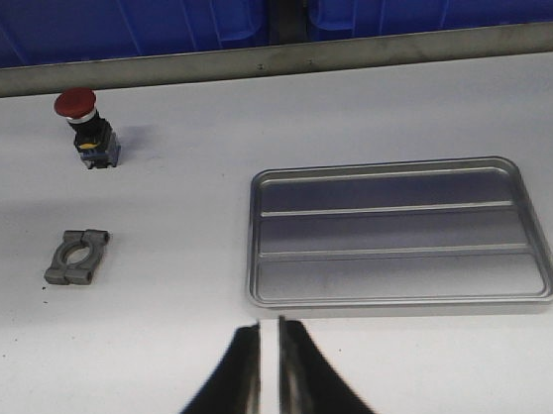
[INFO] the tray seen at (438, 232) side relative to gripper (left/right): right
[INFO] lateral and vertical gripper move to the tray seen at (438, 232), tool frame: right 142mm; down 75mm
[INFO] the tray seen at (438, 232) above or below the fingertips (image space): above
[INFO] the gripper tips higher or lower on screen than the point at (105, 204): lower
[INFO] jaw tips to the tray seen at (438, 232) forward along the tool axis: 280mm
